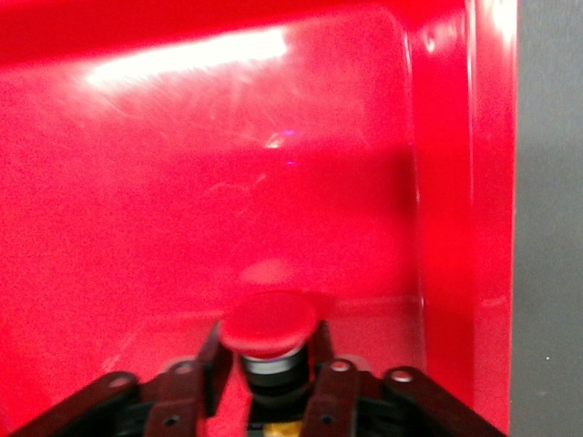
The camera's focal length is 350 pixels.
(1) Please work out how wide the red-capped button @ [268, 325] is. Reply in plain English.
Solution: Around 0.035 meters across.
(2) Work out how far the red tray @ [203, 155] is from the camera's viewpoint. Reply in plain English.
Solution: 0.147 meters.
